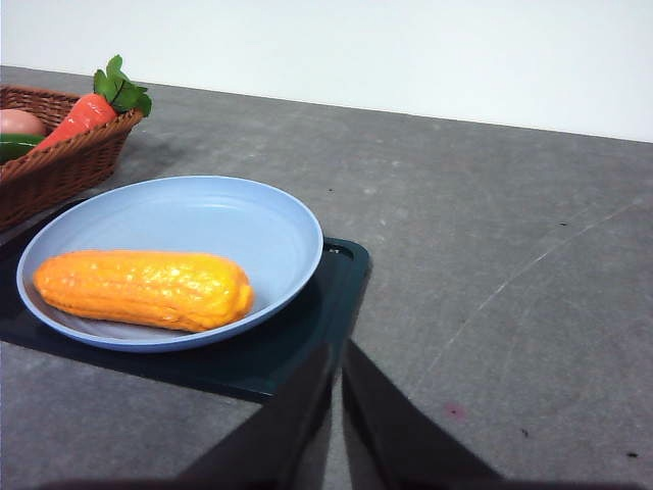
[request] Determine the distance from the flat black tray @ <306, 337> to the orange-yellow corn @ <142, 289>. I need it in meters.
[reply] About 0.101 meters apart.
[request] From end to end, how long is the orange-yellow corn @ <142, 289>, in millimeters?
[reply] Probably 131 millimeters.
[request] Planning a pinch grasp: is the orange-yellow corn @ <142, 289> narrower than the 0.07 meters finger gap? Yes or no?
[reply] Yes.
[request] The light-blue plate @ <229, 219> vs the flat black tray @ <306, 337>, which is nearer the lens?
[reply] The nearer one is the flat black tray.
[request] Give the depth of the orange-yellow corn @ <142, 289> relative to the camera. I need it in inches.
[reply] Its depth is about 10.3 inches.
